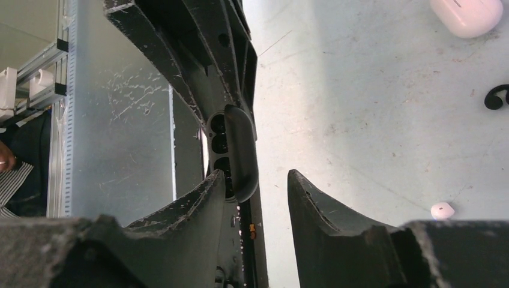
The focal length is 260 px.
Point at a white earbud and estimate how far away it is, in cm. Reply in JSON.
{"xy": [442, 210], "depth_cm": 24.0}
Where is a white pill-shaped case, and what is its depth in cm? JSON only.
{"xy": [466, 13], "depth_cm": 23.4}
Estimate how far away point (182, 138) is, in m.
0.427
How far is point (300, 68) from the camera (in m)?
0.337
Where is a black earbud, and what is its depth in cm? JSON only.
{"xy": [494, 98], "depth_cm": 23.1}
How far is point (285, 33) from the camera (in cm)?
35.4
